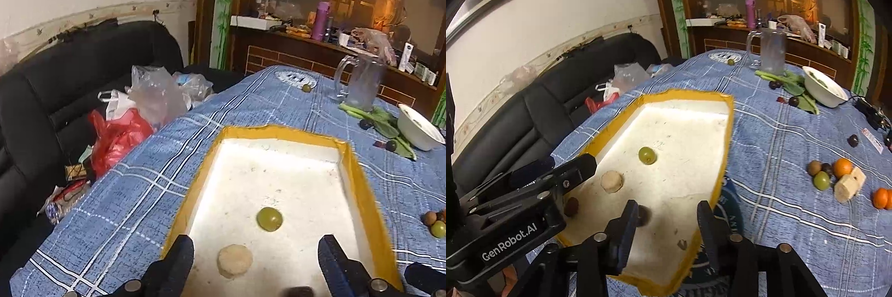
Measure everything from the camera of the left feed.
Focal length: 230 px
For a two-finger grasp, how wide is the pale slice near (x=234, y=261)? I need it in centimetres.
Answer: about 3.2 centimetres
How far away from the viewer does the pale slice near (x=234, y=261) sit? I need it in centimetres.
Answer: about 19.0 centimetres
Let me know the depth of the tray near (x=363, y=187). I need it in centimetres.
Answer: about 25.8 centimetres
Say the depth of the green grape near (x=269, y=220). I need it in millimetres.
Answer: about 231 millimetres
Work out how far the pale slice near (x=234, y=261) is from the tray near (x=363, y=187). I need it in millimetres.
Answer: about 172 millimetres
